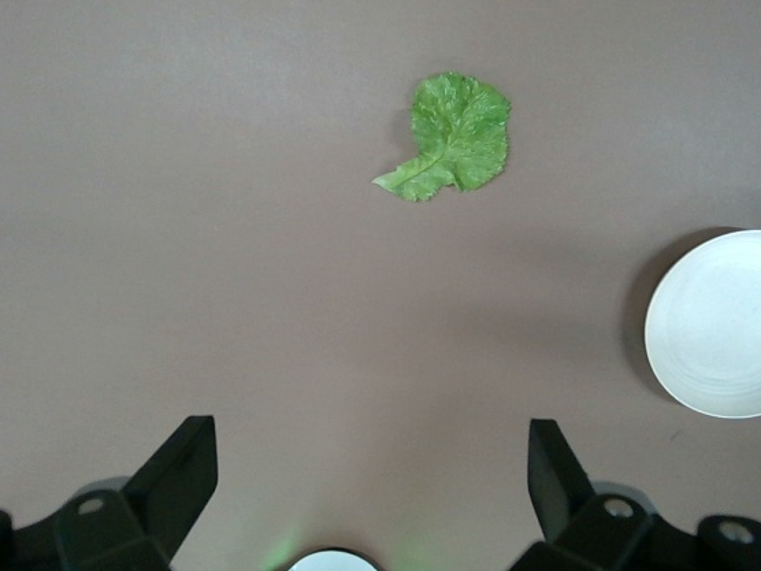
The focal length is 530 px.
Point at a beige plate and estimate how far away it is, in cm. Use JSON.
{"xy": [741, 323], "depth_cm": 62.0}
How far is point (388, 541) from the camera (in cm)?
70.3
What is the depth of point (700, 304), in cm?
61.7
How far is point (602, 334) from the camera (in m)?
0.640
